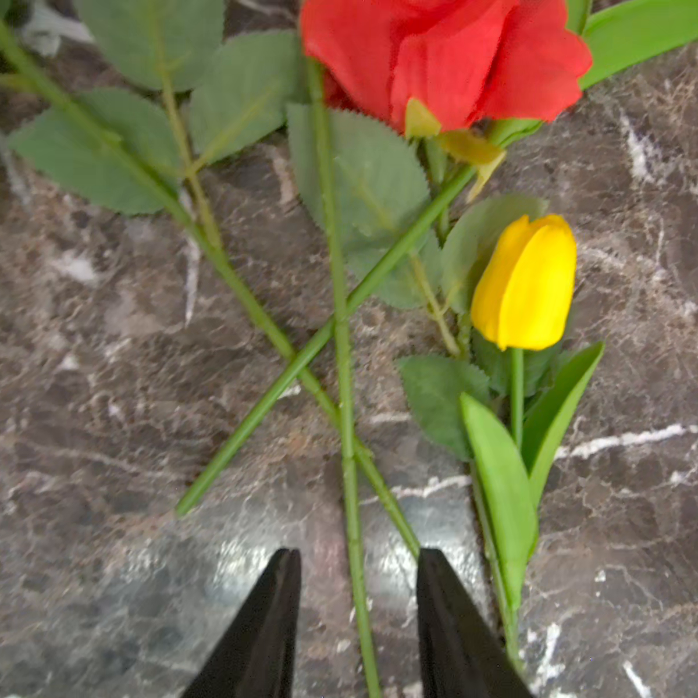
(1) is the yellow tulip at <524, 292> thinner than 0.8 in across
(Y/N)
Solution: N
